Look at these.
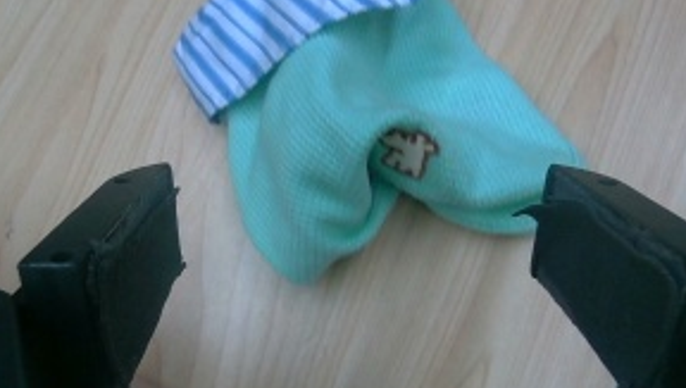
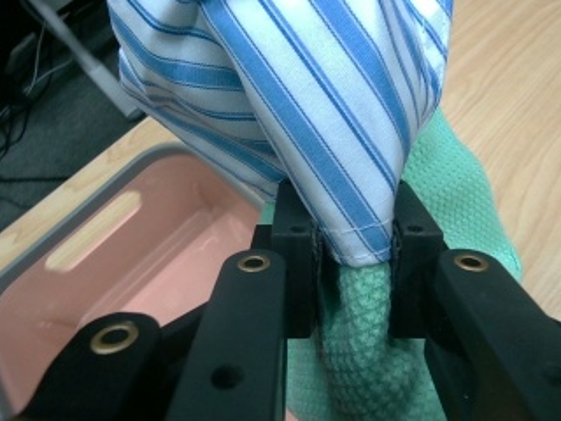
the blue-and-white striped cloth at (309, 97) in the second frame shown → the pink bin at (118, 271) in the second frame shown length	0.307 meters.
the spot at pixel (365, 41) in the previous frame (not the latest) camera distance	0.209 meters.
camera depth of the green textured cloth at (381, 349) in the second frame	0.084 meters.
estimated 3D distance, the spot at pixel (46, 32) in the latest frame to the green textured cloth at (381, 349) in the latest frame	1.961 meters.
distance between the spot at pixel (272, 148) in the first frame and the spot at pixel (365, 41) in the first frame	0.061 meters.
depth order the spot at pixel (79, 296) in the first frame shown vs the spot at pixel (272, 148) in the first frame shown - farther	The spot at pixel (272, 148) in the first frame shown.
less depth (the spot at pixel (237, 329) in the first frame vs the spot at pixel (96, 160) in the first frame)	The spot at pixel (237, 329) in the first frame.
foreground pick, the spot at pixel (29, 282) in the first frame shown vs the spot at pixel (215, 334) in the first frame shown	The spot at pixel (29, 282) in the first frame shown.
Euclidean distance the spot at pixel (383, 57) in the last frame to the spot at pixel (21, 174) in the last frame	1.600 meters.
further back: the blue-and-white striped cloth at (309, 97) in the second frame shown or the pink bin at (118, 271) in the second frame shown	The pink bin.
